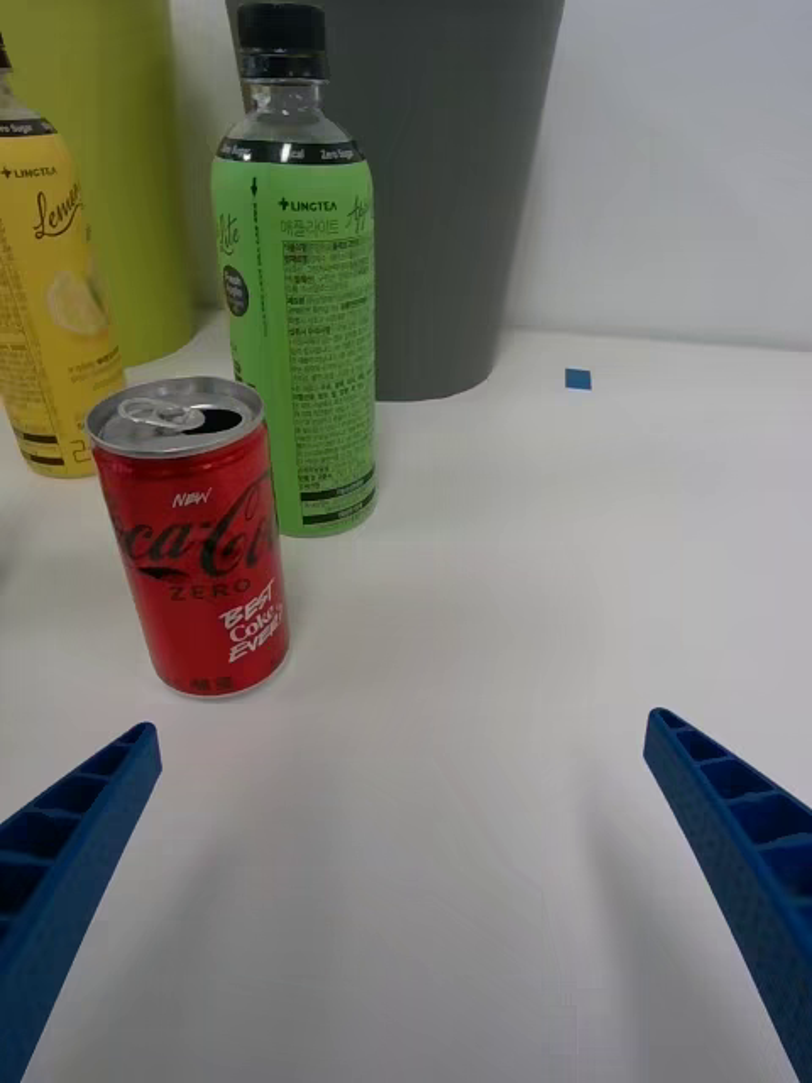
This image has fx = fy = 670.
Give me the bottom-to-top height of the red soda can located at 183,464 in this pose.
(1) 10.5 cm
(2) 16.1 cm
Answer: (1) 10.5 cm
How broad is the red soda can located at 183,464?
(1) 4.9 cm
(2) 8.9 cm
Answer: (1) 4.9 cm
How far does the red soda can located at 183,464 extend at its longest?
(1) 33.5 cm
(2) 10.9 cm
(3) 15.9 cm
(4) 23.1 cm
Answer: (2) 10.9 cm
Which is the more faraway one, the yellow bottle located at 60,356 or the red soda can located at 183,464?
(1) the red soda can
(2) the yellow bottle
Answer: (2) the yellow bottle
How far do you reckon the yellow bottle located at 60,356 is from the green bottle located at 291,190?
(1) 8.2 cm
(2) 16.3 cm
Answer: (2) 16.3 cm
